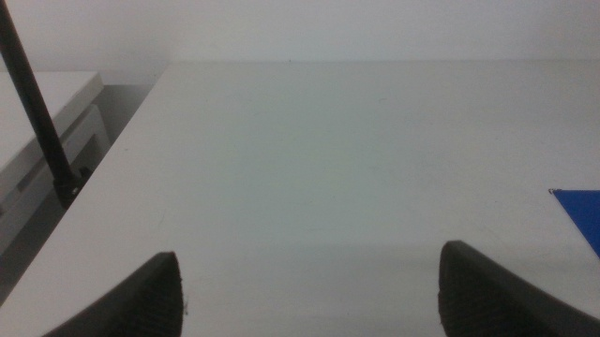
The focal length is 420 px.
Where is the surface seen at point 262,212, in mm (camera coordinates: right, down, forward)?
(-29, 35, 341)

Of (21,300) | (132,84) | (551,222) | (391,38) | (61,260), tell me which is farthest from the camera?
(132,84)

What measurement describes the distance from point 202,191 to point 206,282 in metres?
0.102

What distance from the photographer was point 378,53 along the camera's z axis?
0.598 metres

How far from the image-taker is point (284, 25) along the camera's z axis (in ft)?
1.903

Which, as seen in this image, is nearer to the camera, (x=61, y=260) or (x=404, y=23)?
(x=61, y=260)

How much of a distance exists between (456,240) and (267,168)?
17.3 centimetres

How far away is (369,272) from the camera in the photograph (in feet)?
0.939

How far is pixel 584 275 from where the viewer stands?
27.9 centimetres

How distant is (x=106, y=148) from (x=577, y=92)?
0.632 m

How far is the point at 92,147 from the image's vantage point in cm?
59.1

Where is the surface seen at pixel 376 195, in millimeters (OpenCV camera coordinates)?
(64, 22, 356)

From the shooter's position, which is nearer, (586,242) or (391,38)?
(586,242)

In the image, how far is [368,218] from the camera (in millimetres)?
332

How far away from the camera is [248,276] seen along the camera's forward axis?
0.935 feet

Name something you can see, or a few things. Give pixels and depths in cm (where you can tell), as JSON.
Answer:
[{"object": "thin black rod", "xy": [38, 111], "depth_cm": 39.5}, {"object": "pale cabinet", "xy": [21, 114]}, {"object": "mat", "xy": [580, 215], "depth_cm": 32.9}]

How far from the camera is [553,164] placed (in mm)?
389

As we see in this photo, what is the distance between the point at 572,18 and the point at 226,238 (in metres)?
0.549
